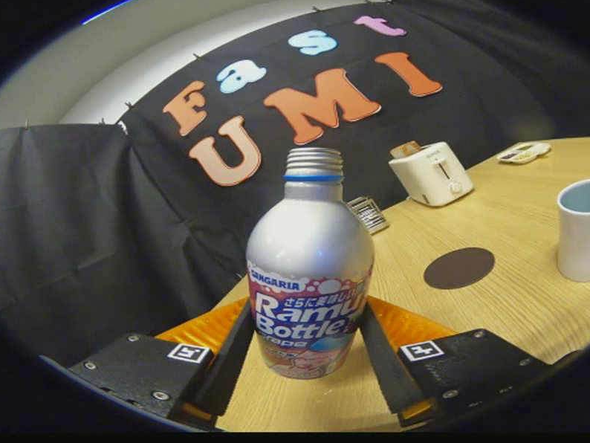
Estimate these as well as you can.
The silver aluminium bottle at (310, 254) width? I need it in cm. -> 6.0 cm
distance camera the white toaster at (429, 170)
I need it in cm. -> 51.3 cm
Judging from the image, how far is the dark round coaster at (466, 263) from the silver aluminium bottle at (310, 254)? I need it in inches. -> 12.6 in
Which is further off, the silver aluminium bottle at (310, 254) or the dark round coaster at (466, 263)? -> the dark round coaster
